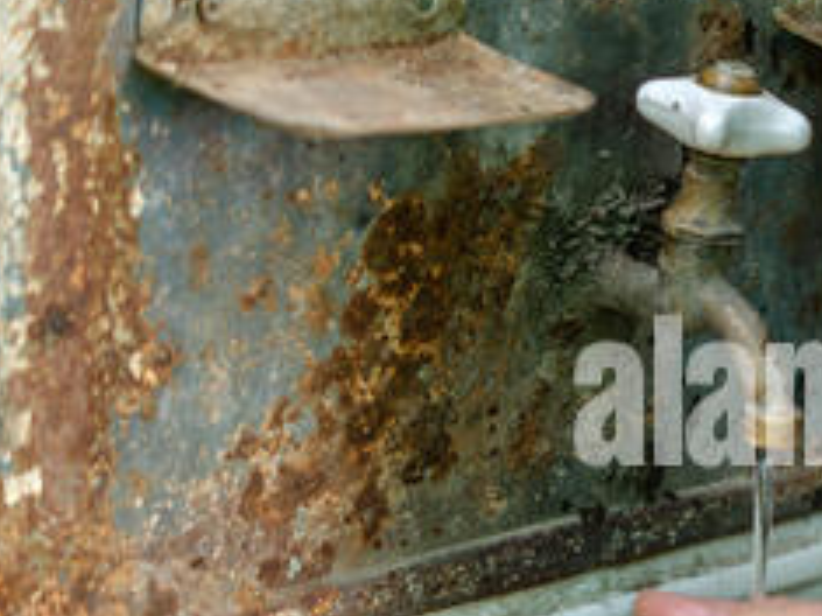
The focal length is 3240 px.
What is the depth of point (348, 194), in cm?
102.6
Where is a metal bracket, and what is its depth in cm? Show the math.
Location: (341, 43)
Opposite edges: (141, 8), (592, 99)
Apparent size = √((592 - 141)² + (99 - 8)²) = 460 px
Actual size ≈ 14.0 cm
Depth = focal length · actual size / apparent size = 3240 · 14.0 / 460 = 98.6 cm
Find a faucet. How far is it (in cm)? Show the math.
Location: (711, 229)
Opposite edges: (704, 71), (757, 449)
Apparent size = √((757 - 704)² + (449 - 71)²) = 382 px
Actual size ≈ 12.5 cm
Depth = focal length · actual size / apparent size = 3240 · 12.5 / 382 = 106.0 cm
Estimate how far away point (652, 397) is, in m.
1.145
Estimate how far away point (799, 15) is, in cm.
112.3
